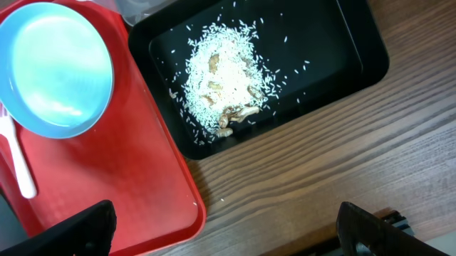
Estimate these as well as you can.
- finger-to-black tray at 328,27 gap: 28.4 cm
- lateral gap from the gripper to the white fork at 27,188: 32.2 cm to the left
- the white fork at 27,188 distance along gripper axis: 22.2 cm
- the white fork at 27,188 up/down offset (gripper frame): 17.2 cm down
